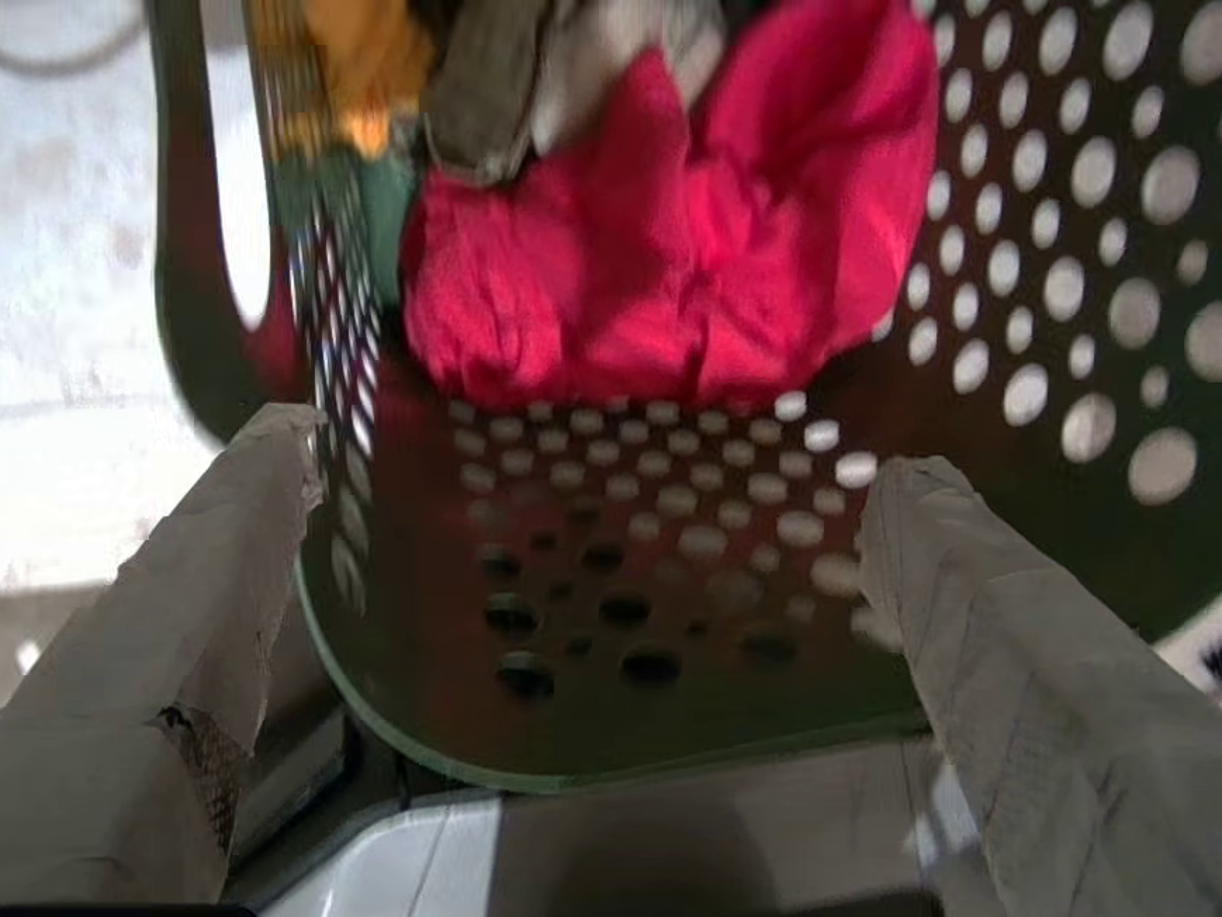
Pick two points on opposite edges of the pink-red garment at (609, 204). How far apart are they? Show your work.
Real size: about 20.4 cm
Opposite edges: (417, 208), (923, 200)
Apparent size = sqrt((923 - 417)^2 + (208 - 200)^2) = 506 px
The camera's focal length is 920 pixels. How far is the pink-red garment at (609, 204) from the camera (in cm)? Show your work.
Distance = focal length * real size / apparent size = 920 * 20.4 / 506 = 37.1 cm
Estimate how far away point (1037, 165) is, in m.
0.32
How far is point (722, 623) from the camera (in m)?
0.30
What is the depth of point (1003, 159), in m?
0.33
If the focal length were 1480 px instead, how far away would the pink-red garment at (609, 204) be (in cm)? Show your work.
Distance = focal length * real size / apparent size = 1480 * 20.4 / 506 = 59.7 cm
